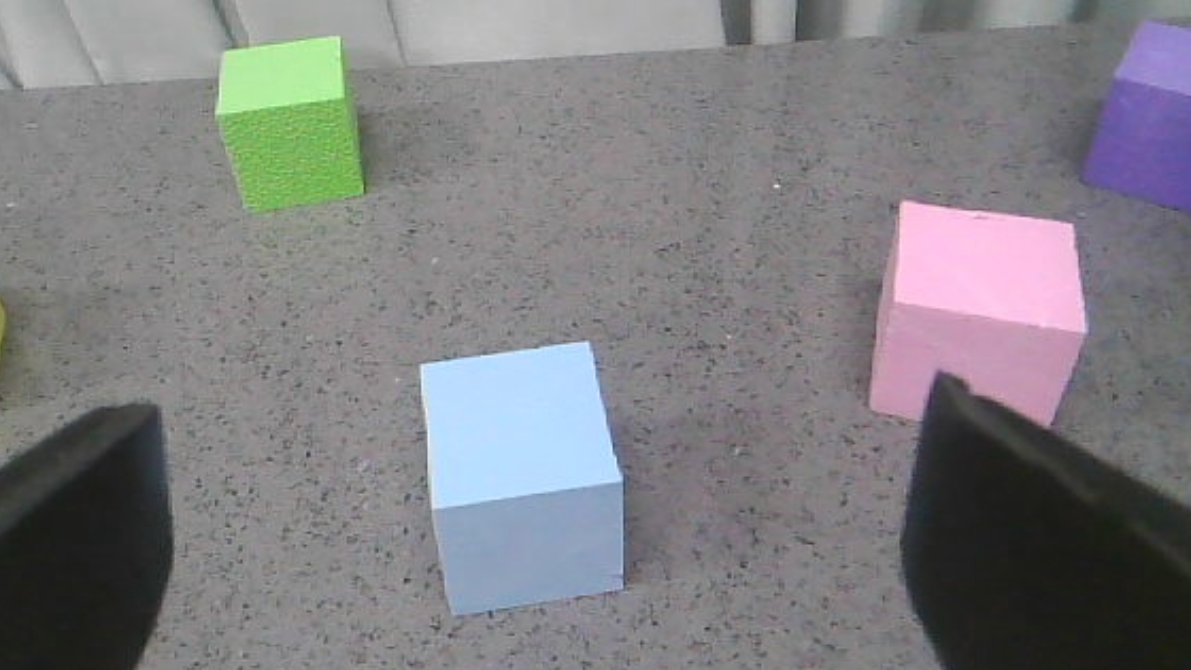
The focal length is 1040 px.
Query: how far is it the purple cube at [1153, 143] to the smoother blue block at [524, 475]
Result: I'd say 13.5 in.
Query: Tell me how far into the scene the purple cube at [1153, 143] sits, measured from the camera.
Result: Somewhere near 18.7 in.
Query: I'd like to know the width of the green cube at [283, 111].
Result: About 2.4 in.
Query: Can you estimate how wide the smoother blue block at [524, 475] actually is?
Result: I'd say 2.2 in.
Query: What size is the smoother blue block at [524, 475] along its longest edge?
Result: Probably 3.2 in.
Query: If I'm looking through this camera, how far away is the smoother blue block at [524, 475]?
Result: It's about 12.6 in away.
